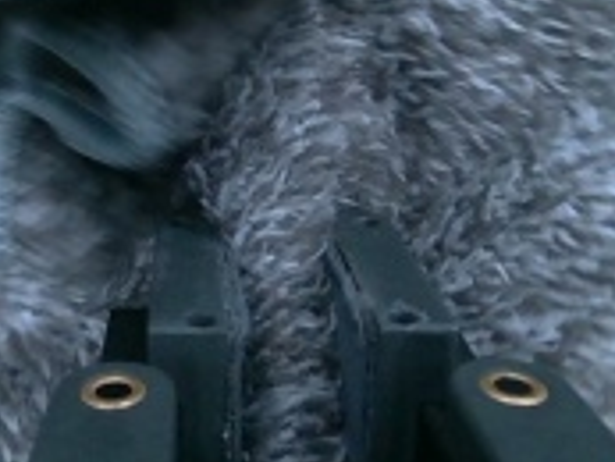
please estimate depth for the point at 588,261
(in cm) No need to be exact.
I'd estimate 10 centimetres.

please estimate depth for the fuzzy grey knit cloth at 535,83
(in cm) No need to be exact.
I'd estimate 10 centimetres.

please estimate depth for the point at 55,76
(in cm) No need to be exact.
I'd estimate 9 centimetres.

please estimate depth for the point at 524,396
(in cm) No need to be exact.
I'd estimate 7 centimetres.

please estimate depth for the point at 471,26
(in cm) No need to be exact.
I'd estimate 10 centimetres.

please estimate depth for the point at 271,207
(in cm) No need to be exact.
I'd estimate 9 centimetres.

